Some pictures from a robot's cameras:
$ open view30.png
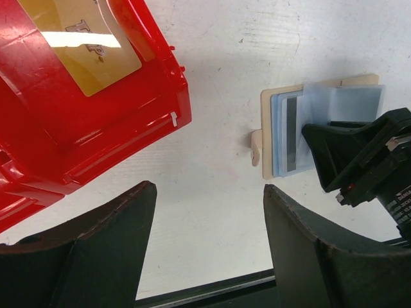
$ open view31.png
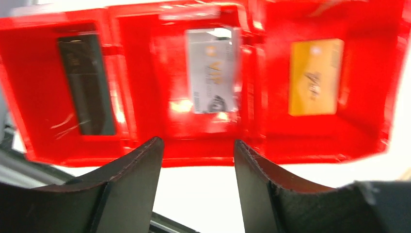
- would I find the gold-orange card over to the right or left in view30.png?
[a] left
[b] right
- a
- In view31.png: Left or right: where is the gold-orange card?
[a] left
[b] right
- b
